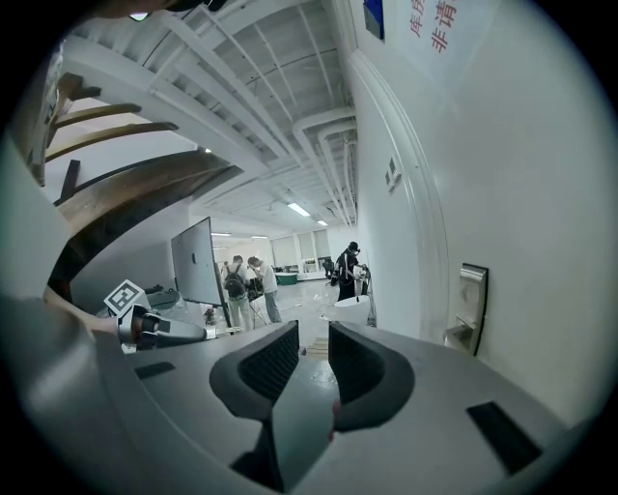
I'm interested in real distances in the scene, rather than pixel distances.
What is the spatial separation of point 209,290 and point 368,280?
277.0cm

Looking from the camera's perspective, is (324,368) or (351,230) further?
(351,230)

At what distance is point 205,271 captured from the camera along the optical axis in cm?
133.1

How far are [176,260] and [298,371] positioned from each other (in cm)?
215.4

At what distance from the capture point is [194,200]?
6.527ft

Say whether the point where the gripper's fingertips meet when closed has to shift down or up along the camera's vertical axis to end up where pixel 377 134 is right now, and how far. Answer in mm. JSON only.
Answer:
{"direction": "up", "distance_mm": 609}

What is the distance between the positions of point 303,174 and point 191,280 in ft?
7.568

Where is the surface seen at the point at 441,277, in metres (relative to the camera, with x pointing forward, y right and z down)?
(0.288, 0.322, 0.066)

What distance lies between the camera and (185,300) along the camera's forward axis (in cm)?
153.0

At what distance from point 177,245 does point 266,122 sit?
189.0 cm

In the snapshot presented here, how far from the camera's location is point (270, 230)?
4.536 metres

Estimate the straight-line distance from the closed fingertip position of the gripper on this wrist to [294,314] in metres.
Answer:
3.736

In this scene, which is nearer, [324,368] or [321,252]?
[324,368]

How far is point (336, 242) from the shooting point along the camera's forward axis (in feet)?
16.127

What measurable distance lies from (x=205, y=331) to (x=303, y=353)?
6.226 feet

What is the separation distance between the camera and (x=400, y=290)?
72.2cm

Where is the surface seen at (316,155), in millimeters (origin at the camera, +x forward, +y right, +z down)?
(1427, 53, -1045)

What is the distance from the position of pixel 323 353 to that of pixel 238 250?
425.6cm

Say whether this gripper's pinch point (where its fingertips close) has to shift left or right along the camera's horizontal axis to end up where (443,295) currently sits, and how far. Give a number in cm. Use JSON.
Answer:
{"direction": "right", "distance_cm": 33.5}

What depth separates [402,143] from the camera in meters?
0.329

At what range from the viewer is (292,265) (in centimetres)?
504.5

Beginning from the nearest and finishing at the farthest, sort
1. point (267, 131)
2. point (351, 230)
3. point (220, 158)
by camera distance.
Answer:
point (267, 131) → point (220, 158) → point (351, 230)

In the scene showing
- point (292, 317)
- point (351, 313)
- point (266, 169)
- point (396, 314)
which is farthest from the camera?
point (292, 317)

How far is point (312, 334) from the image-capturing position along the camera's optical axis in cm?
246.6

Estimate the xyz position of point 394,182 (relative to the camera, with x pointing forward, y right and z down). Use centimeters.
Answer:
(52.3, 34.2, -28.4)

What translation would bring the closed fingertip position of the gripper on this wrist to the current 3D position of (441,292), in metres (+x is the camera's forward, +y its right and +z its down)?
(0.183, 0.336, 0.051)

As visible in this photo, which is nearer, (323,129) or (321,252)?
(323,129)
